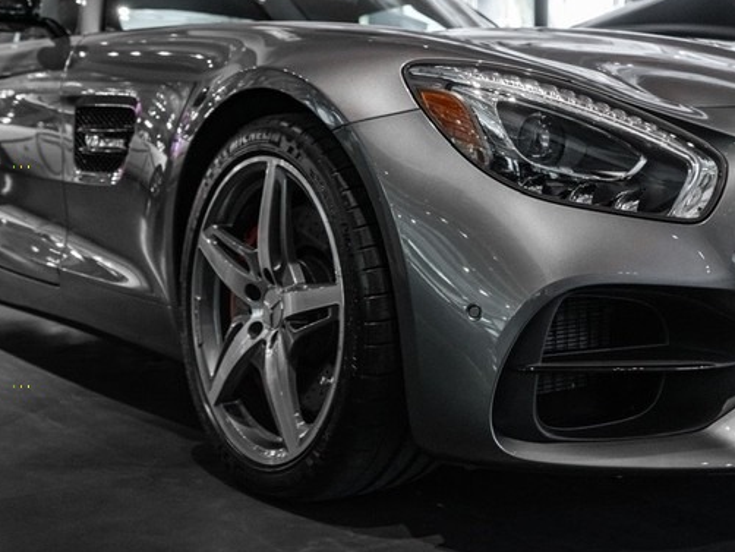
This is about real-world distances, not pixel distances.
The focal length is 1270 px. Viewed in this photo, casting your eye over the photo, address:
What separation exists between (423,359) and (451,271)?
5.9 inches

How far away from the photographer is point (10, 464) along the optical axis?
2676mm

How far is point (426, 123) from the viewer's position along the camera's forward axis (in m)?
2.01

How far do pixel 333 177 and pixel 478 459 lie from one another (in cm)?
52

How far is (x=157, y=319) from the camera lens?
8.75 feet

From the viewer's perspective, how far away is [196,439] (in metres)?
2.83

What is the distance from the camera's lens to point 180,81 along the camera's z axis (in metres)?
2.57

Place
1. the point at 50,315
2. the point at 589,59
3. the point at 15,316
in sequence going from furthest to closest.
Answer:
1. the point at 15,316
2. the point at 50,315
3. the point at 589,59

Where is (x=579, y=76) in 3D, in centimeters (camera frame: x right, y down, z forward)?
(34, -32, 204)

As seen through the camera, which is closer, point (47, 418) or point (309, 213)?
point (309, 213)

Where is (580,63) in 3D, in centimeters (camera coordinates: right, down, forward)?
(37, -37, 218)

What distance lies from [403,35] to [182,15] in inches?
43.7

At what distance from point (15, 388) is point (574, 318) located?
1902mm

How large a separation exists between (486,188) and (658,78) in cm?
43

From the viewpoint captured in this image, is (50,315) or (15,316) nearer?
(50,315)

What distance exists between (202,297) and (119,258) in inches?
15.4

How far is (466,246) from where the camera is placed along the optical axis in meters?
1.92

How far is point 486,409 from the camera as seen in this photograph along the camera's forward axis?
191 cm

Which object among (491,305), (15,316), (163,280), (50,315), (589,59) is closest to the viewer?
(491,305)

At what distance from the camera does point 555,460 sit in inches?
74.7

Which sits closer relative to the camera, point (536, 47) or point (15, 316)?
point (536, 47)

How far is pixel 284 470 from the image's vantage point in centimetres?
226

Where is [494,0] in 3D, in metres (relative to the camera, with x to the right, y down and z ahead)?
(2.22, -4.83, 22.03)
